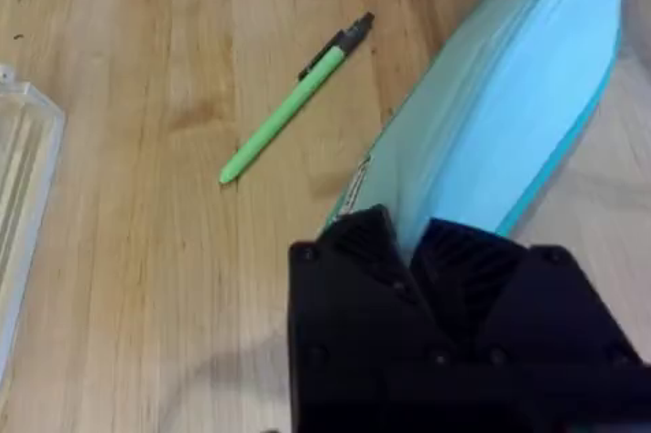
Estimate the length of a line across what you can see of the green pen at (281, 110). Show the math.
Actual size ≈ 14.7 cm
Edge pixels: (219, 179), (370, 13)
Size in pixels = √((370 - 219)² + (179 - 13)²) = 224 px
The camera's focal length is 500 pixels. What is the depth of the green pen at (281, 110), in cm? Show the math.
Distance = focal length · actual size / size in pixels = 500 · 14.7 / 224 = 32.8 cm
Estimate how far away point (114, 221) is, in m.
0.32
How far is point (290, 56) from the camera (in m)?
0.33
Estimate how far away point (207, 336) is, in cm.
27.6
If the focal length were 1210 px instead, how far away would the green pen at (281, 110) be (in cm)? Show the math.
Distance = focal length · actual size / size in pixels = 1210 · 14.7 / 224 = 79.4 cm
